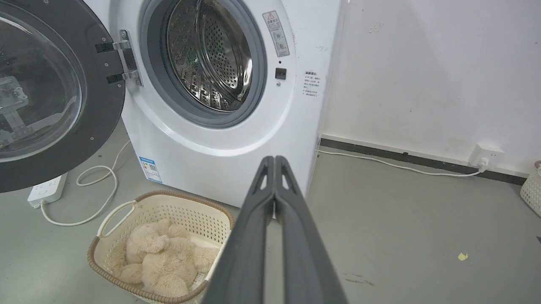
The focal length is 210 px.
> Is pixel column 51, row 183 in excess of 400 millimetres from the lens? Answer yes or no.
Yes
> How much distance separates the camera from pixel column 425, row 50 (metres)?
Approx. 0.739 metres
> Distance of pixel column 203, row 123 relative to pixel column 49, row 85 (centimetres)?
Approx. 32.4 centimetres
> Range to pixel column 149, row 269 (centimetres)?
Approx. 46.5 centimetres
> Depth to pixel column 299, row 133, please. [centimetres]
Approx. 47.0 centimetres
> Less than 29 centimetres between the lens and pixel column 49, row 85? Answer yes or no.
No
